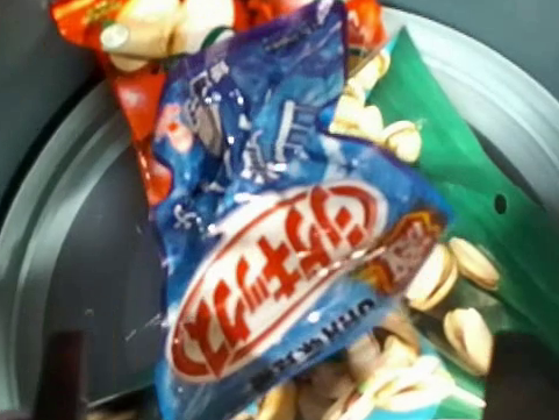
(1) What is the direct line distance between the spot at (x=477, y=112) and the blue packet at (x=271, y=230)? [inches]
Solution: 4.1
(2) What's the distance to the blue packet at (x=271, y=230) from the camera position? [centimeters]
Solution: 23.0
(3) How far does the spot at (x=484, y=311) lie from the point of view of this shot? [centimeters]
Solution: 27.7
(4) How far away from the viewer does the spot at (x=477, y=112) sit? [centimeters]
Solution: 30.0
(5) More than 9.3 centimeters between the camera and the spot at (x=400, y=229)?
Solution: yep
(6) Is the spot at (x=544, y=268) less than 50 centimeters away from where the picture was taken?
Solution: yep
